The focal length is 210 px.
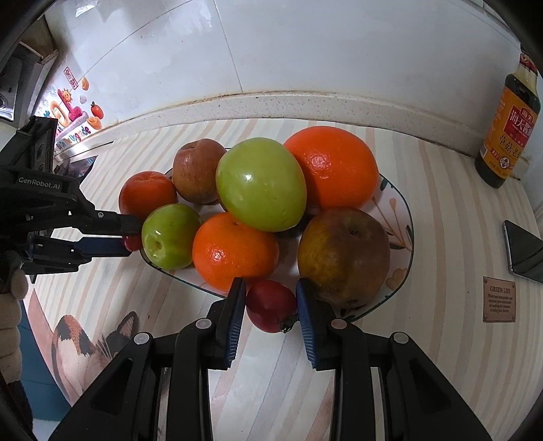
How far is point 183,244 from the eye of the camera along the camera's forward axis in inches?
5.88

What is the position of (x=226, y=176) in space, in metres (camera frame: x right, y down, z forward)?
(-0.025, -0.031, 0.116)

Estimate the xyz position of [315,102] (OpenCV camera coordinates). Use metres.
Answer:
(0.065, -0.184, 0.257)

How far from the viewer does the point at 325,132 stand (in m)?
0.140

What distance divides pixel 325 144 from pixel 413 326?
16.2 centimetres

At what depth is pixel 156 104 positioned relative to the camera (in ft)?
1.087

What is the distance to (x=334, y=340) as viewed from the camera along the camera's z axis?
0.069 meters

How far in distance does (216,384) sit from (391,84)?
1.279ft

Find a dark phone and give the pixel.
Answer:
(522, 250)

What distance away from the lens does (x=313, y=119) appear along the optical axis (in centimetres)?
28.3

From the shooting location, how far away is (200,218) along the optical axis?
0.559ft

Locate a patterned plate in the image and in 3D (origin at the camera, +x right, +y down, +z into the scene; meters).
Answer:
(407, 233), at (0.112, 0.003, 0.144)

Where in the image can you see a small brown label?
(498,298)

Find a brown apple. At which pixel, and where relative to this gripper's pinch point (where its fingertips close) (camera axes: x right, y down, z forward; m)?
(343, 254), offset (0.039, -0.024, -0.020)

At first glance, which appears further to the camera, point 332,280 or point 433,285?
point 433,285

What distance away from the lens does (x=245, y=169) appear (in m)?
0.111

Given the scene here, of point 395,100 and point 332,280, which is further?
point 395,100

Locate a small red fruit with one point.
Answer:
[271, 305]

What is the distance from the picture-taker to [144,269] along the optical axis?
0.673ft

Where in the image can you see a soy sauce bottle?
(505, 125)

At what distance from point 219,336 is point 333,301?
0.073 meters

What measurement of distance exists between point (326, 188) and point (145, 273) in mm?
205

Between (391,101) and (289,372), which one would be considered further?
(391,101)
